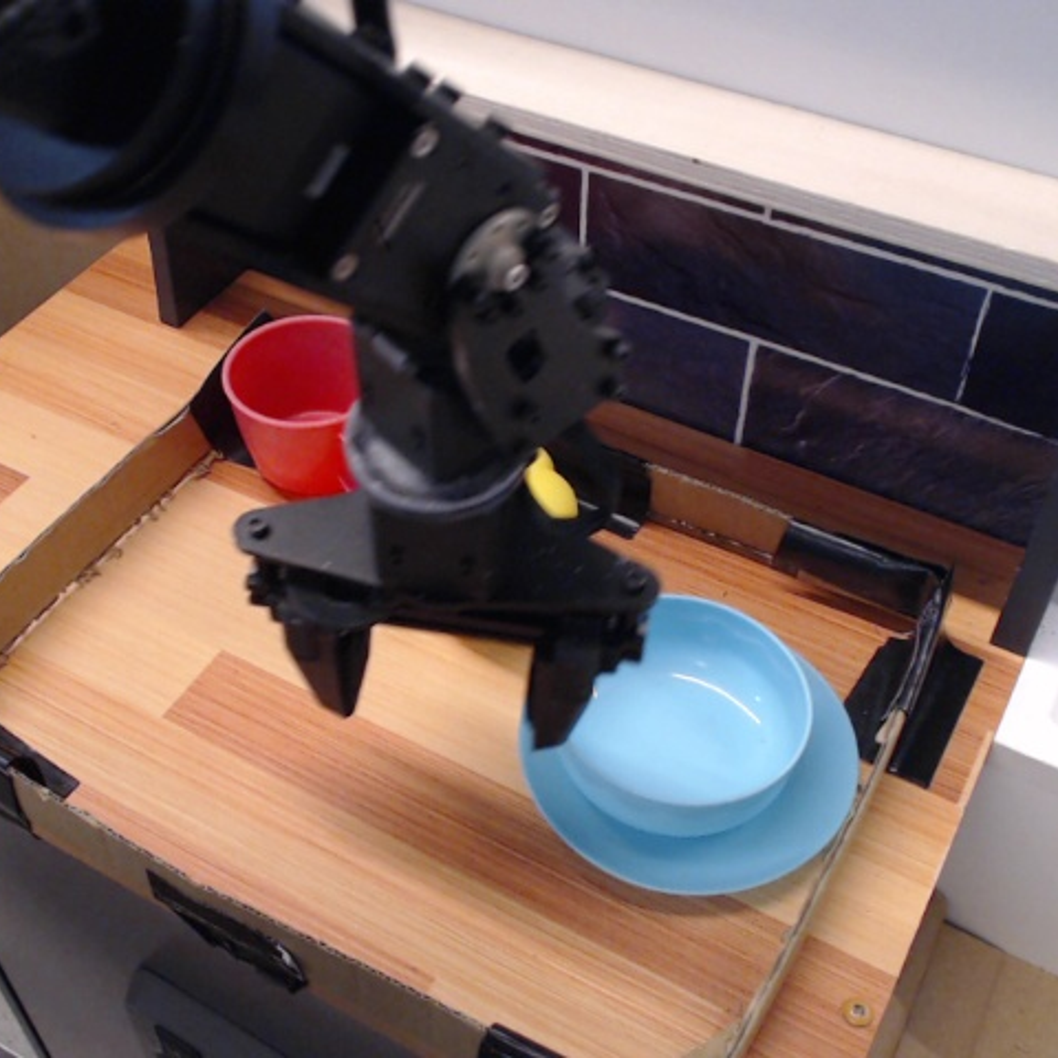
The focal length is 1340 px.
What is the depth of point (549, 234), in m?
0.225
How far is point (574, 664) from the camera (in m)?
0.322
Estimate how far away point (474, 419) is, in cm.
26.2
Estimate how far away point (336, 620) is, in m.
0.335
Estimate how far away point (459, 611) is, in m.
0.315
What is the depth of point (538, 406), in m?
0.260
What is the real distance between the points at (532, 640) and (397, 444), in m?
0.080
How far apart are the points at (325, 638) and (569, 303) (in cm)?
12.5
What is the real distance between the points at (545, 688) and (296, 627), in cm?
6.4
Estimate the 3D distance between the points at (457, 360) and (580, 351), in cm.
2.5
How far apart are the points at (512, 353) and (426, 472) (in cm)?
3.2
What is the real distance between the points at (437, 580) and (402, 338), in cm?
7.3
